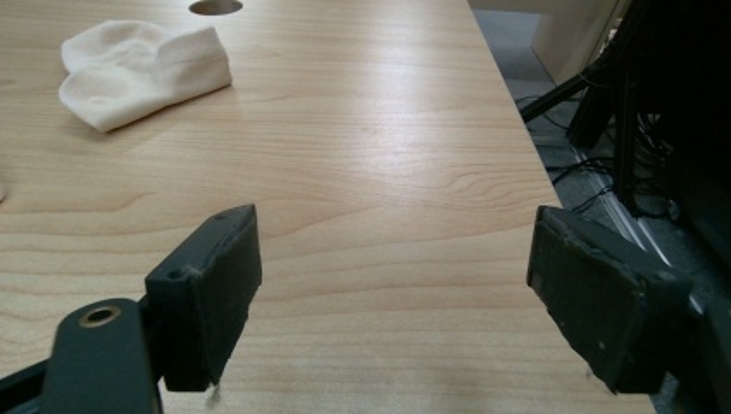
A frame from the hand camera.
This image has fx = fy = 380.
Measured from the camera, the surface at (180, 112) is 9 in away.
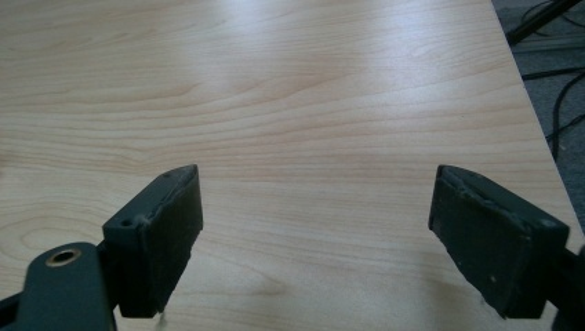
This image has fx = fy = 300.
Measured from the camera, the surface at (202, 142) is 7 in away.
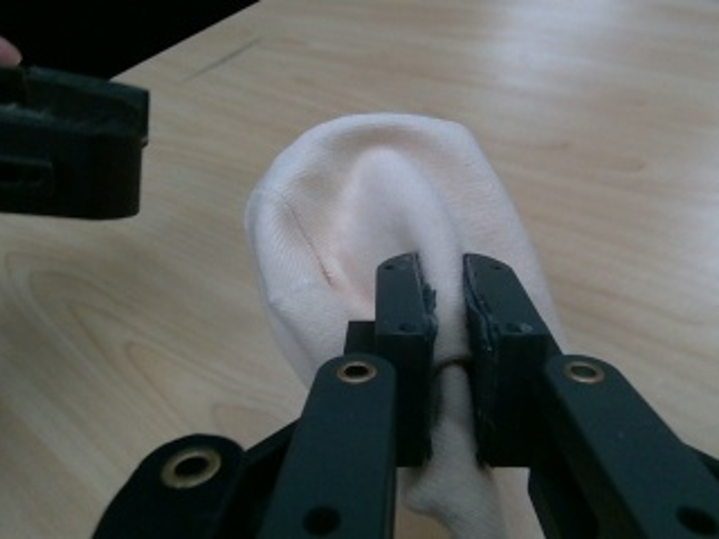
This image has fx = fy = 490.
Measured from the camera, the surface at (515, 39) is 15 in away.
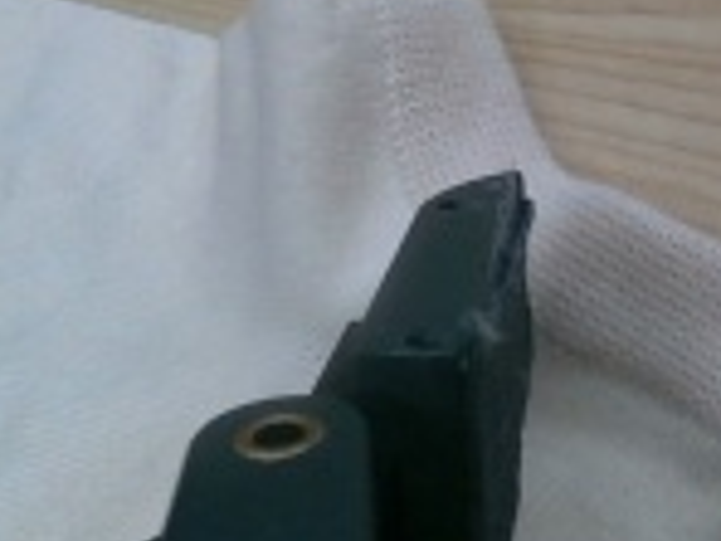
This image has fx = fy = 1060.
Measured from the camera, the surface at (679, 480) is 4 in away.
